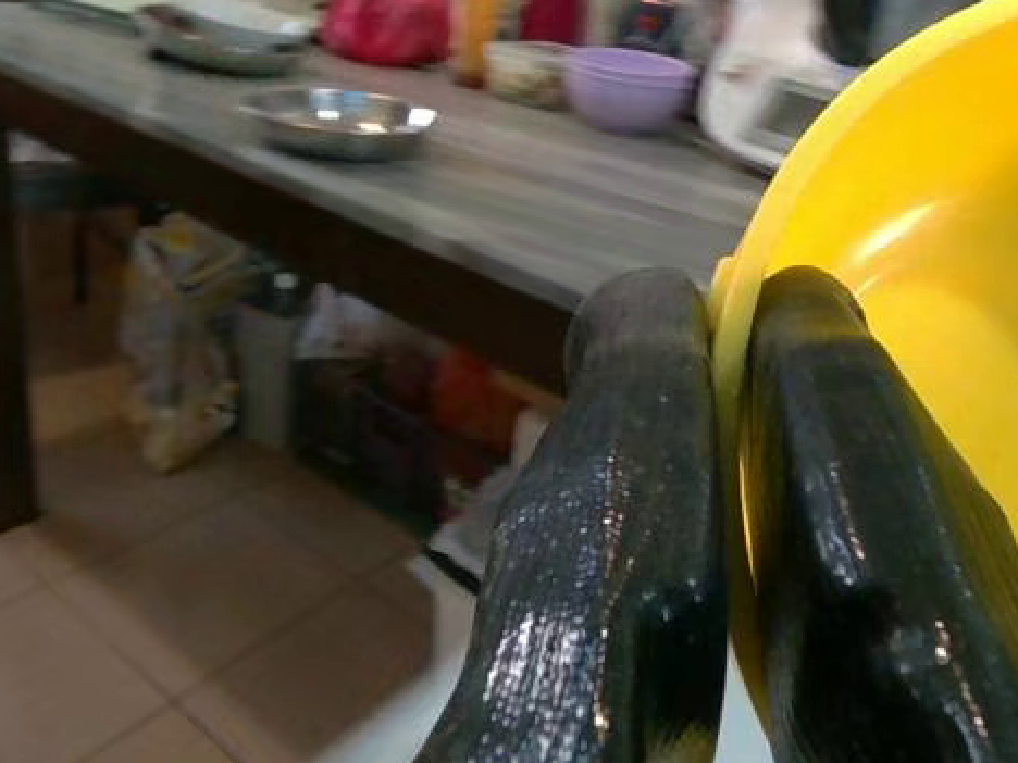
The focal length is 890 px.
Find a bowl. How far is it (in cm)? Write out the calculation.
Pixel: (629, 92)
Edges: (566, 81), (686, 101)
Size in the image = √((686 - 566)² + (101 - 81)²) = 122 px
Actual size ≈ 13.3 cm
Depth = focal length · actual size / size in the image = 890 · 13.3 / 122 = 97.0 cm
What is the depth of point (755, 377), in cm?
8.2
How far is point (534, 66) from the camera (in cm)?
101.7
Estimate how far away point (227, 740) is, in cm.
98.1
